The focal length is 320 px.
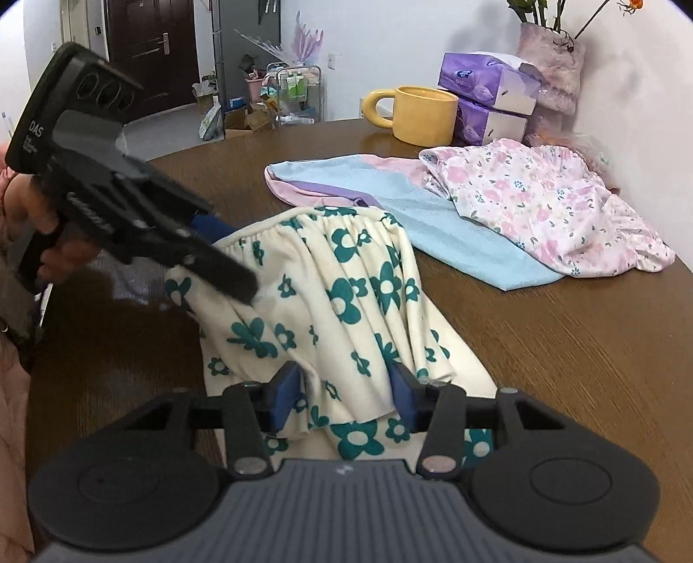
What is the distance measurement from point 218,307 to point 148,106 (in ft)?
14.550

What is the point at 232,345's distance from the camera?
16.7 cm

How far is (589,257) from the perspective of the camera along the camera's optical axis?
9.70 inches

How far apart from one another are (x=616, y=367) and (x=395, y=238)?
0.204 metres

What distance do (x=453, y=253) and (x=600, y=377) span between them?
0.517ft

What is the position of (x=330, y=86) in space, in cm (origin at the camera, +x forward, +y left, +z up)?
(135.9, 7.4, 102.6)

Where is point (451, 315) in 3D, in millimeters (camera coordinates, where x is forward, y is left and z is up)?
(218, -74, -14)

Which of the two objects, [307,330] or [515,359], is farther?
[515,359]

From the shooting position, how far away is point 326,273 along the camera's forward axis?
170 mm

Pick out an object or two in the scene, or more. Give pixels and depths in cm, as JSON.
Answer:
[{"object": "yellow mug", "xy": [425, 115], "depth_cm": 39.7}, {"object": "brown wooden table", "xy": [585, 347], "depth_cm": 19.9}]

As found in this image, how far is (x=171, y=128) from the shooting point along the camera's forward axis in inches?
106.27

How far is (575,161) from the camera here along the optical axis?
34.4cm

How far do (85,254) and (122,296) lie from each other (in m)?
0.060

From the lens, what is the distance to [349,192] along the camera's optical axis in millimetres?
300

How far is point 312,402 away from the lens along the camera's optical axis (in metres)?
0.145

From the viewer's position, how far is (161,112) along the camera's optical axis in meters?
3.117

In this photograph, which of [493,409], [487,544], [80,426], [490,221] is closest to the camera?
[487,544]

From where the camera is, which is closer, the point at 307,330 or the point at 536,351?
the point at 307,330
